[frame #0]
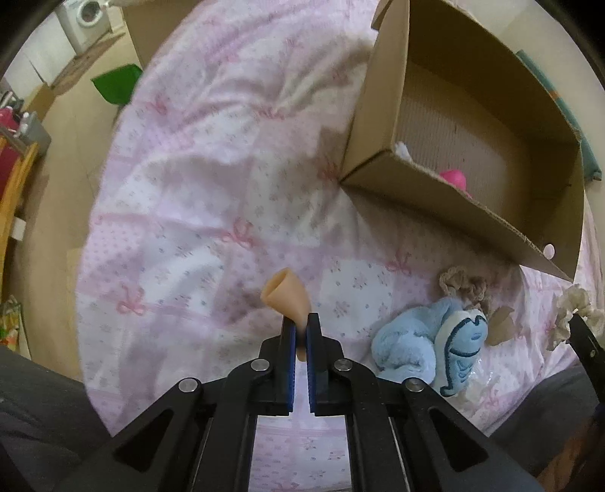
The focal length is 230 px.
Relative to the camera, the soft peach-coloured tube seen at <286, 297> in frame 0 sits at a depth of 0.11 m.
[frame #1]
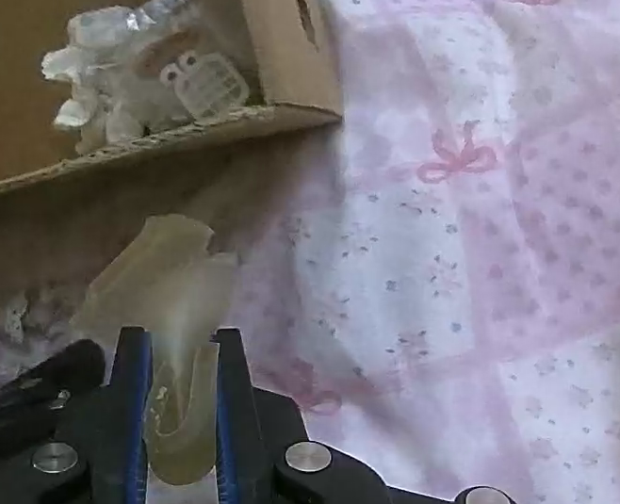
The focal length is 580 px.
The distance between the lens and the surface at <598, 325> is 0.16 m.
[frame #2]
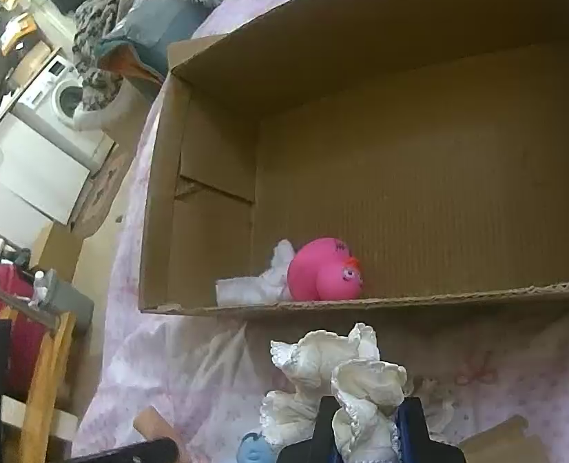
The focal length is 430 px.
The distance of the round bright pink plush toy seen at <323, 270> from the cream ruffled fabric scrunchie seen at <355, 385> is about 0.14 m.
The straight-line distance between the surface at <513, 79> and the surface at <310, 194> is 0.17 m.
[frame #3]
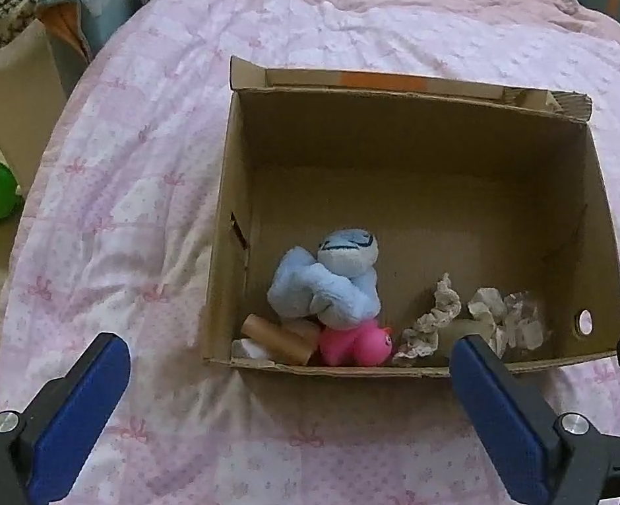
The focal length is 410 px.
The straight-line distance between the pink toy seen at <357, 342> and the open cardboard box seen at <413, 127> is 0.17 m.
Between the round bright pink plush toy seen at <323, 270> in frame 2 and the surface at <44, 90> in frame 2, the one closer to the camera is the round bright pink plush toy seen at <323, 270> in frame 2.
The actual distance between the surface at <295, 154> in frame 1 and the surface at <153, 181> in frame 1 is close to 0.06 m.
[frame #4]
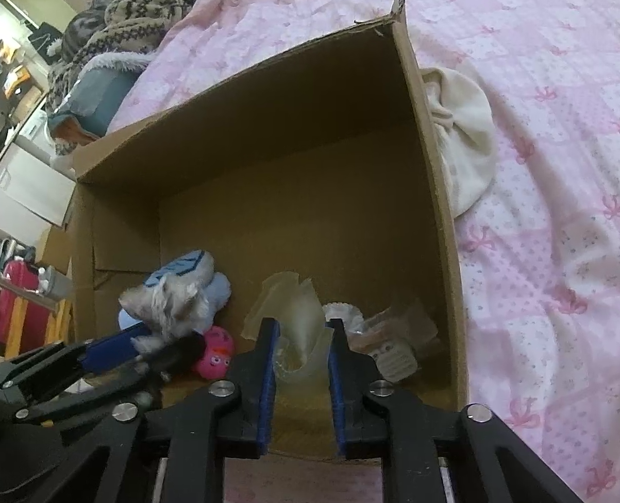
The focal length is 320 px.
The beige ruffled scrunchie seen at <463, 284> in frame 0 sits 0.17 m from the camera.
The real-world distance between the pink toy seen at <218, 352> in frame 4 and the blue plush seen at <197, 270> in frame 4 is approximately 0.06 m.
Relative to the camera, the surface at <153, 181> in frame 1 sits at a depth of 0.21 m.
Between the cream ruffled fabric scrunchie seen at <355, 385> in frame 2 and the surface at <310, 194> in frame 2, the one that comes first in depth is the cream ruffled fabric scrunchie seen at <355, 385> in frame 2.
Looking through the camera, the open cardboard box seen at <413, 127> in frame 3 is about 0.30 m away.
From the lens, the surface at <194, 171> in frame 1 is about 0.21 m away.
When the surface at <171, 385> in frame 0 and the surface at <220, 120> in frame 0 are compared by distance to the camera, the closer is the surface at <171, 385> in frame 0.
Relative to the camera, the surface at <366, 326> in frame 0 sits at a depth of 0.16 m.
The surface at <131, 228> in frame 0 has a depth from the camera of 0.14 m.
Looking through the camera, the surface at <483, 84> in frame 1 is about 0.19 m away.
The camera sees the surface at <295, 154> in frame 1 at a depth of 0.20 m.
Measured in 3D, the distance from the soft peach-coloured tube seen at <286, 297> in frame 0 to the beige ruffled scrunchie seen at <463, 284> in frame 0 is 0.17 m.
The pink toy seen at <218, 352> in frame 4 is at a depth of 0.22 m.
